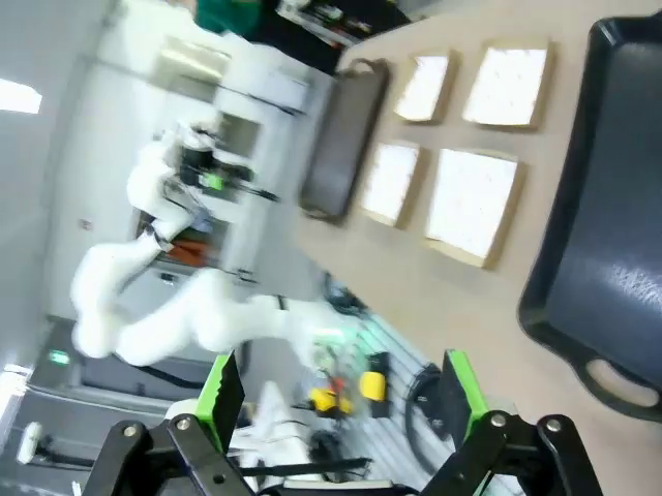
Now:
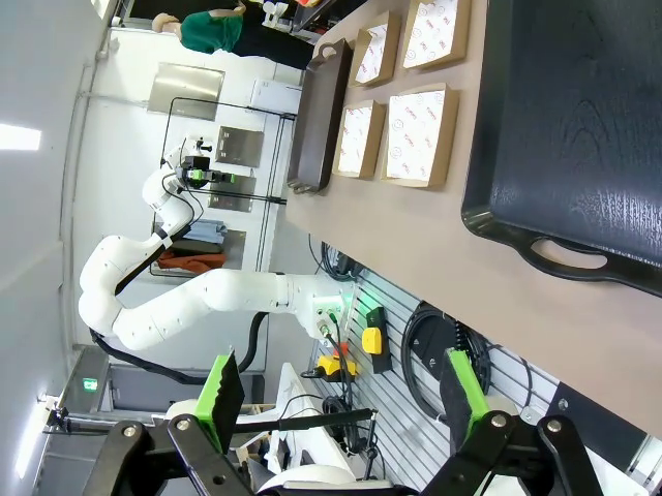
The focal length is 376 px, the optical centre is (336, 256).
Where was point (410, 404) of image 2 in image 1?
[406, 455]
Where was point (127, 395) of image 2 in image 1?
[97, 373]
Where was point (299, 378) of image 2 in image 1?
[285, 404]
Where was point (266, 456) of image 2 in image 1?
hidden
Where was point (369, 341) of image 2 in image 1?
[371, 387]
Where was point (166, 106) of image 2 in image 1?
[166, 82]
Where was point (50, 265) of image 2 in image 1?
[30, 233]
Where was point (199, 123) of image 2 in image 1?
[198, 105]
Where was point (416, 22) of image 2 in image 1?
[482, 68]
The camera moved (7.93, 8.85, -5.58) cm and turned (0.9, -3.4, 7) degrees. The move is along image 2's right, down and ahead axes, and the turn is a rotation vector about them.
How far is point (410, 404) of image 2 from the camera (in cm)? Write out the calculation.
Match in image 1: (406, 455)
Lens distortion: too large to triangulate
Estimated depth ≈ 72.4 cm
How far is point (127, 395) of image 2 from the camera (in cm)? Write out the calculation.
Match in image 1: (97, 373)
Lens distortion: too large to triangulate
Estimated depth ≈ 408.7 cm
